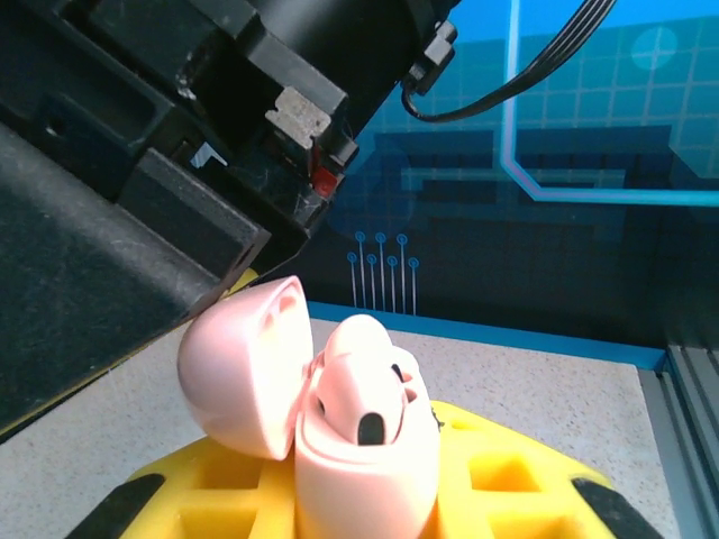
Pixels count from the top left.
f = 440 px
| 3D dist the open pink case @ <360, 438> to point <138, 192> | 45 mm |
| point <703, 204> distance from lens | 520 mm |
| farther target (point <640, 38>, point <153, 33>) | point <640, 38> |
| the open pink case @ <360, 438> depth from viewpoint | 55 mm |
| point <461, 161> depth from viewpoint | 617 mm |
